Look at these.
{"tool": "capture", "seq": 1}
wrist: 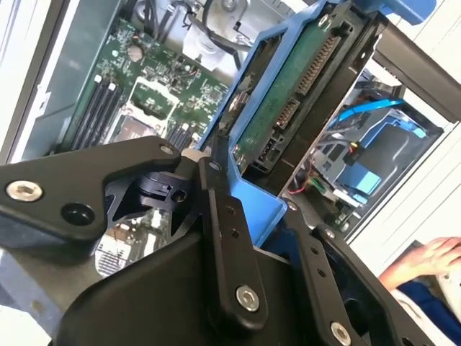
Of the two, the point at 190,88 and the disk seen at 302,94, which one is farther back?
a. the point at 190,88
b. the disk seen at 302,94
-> a.
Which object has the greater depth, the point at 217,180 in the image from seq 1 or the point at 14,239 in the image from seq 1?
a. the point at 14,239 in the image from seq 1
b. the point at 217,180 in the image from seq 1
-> b.
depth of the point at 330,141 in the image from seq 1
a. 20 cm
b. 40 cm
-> b.
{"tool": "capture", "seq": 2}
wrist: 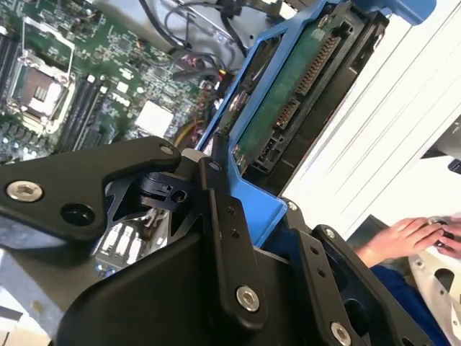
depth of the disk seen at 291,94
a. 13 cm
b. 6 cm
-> a.
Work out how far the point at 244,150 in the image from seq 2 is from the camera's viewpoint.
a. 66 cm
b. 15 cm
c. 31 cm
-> b.
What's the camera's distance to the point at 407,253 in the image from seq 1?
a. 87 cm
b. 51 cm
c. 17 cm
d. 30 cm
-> a.
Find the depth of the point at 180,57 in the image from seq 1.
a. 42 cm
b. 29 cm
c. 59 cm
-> a.
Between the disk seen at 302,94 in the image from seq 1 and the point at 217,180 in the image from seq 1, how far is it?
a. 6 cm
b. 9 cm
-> a.
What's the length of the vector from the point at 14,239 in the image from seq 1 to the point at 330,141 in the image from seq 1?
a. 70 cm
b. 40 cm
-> b.
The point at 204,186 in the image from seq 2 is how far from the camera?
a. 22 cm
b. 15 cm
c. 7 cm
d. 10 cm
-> d.
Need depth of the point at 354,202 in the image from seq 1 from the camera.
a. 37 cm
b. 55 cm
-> a.
